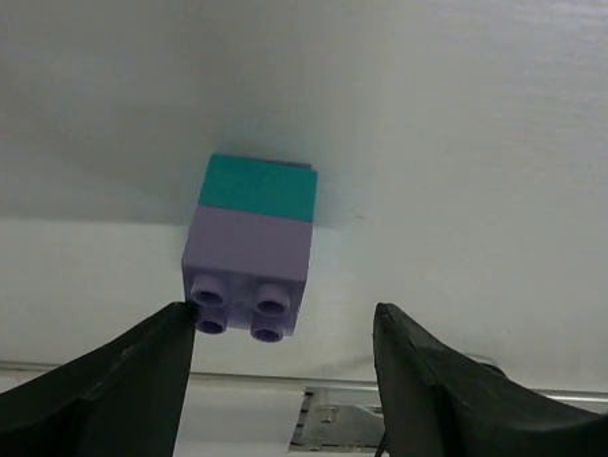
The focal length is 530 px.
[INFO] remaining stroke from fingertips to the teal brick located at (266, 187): 2.6 cm.
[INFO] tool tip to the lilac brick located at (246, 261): 2.4 cm.
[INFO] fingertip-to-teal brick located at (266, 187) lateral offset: Left: 0.4 cm.
